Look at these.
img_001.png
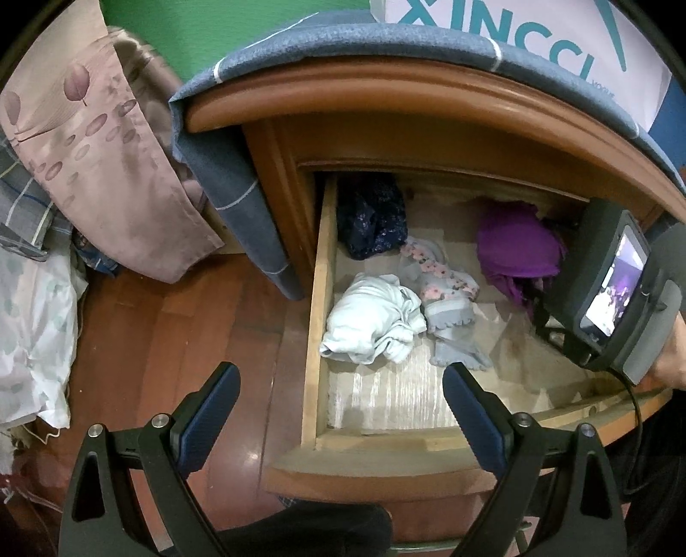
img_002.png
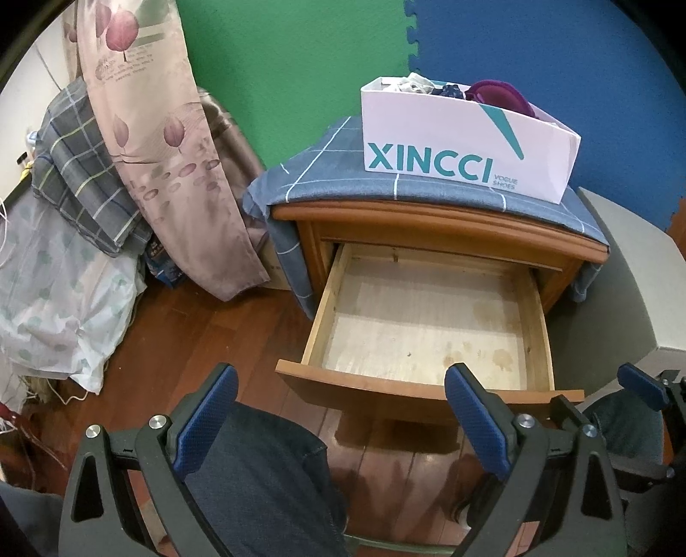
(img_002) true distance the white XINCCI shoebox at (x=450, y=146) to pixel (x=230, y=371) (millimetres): 328
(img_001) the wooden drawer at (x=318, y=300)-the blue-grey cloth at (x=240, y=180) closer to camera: blue-grey cloth
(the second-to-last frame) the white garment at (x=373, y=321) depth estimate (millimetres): 195
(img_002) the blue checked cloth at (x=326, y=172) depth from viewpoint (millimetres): 337
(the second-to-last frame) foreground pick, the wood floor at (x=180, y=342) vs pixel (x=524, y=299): pixel (x=524, y=299)
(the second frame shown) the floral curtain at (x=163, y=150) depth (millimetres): 492
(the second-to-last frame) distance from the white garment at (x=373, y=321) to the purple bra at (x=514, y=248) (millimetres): 166
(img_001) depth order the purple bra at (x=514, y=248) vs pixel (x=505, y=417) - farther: purple bra at (x=514, y=248)
